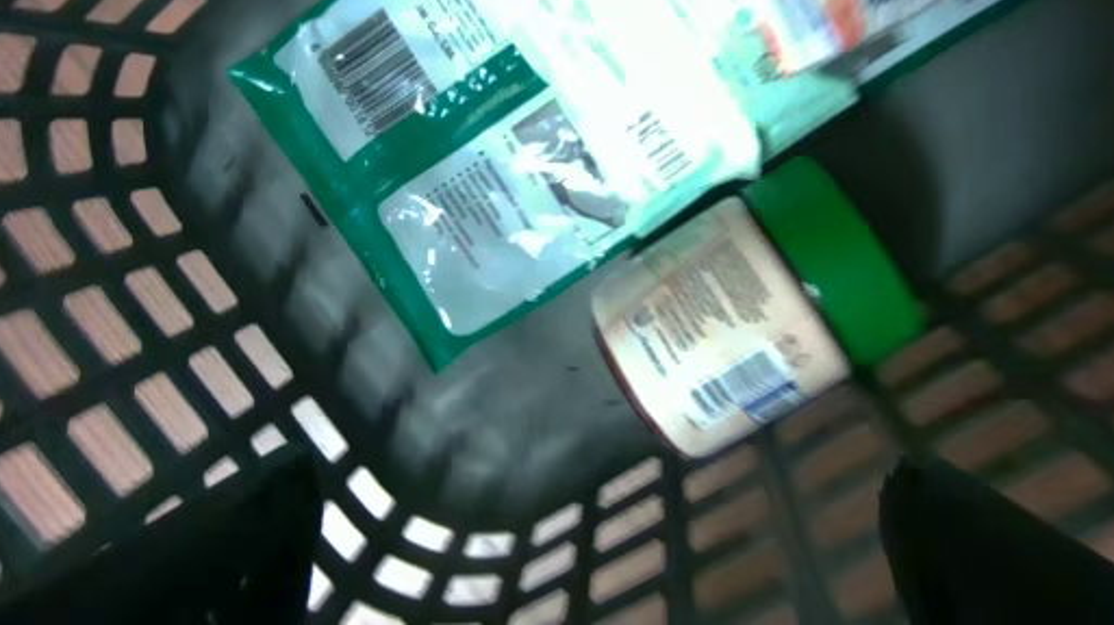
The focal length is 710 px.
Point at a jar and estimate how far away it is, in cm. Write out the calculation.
Position in the image: (761, 302)
Opposite edges: (621, 386), (874, 238)
Span in pixels = √((874 − 621)² + (386 − 238)²) = 293 px
Physical span ≈ 8.5 cm
Distance from the camera = focal length × physical span ÷ span in pixels = 710 × 8.5 ÷ 293 = 20.6 cm
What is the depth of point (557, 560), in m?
0.245
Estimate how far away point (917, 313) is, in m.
0.205
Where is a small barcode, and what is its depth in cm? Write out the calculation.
Position in the image: (376, 72)
Opposite edges: (349, 33), (404, 116)
Span in pixels = √((404 − 349)² + (116 − 33)²) = 100 px
Physical span ≈ 3.7 cm
Distance from the camera = focal length × physical span ÷ span in pixels = 710 × 3.7 ÷ 100 = 26.3 cm
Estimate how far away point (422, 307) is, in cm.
27.6
